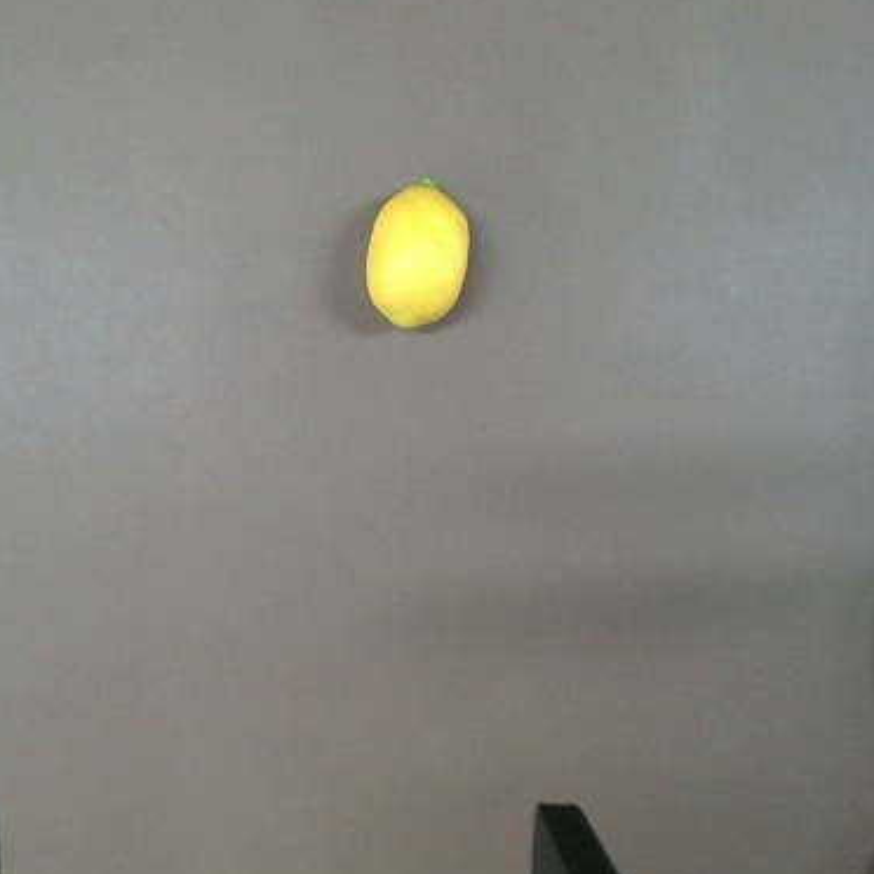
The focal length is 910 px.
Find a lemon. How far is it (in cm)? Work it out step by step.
Location: (419, 240)
Edges: (418, 184), (418, 327)
Span in the image = 327 - 184 = 143 px
Real span ~ 8.7 cm
Depth = focal length * real span / span in the image = 910 * 8.7 / 143 = 55.4 cm
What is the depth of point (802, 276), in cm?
60.4
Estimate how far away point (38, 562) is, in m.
0.624
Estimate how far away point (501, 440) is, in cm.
61.6
